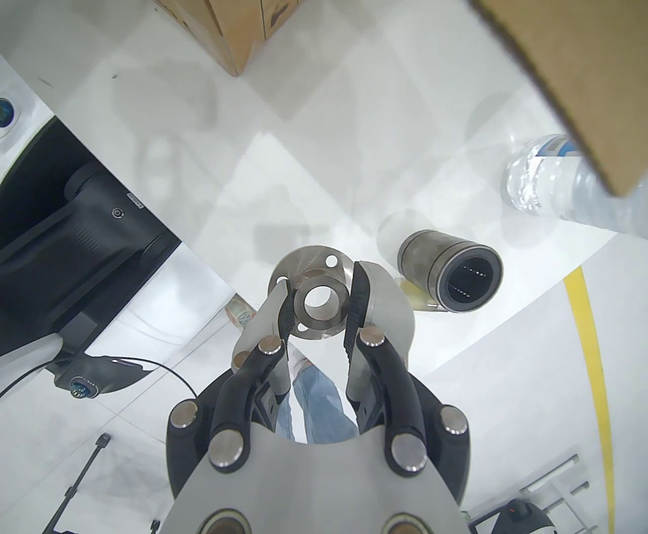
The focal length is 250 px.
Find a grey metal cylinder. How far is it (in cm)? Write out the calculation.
Location: (433, 260)
Opposite edges: (438, 303), (458, 238)
Size in pixels = √((458 − 438)² + (303 − 238)²) = 68 px
Actual size ≈ 4.9 cm
Depth = focal length × actual size ÷ size in pixels = 250 × 4.9 ÷ 68 = 18.0 cm
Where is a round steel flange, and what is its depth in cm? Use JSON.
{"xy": [311, 267], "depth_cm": 12.1}
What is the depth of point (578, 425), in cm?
139.5
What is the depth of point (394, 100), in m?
0.193
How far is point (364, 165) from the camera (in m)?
0.206
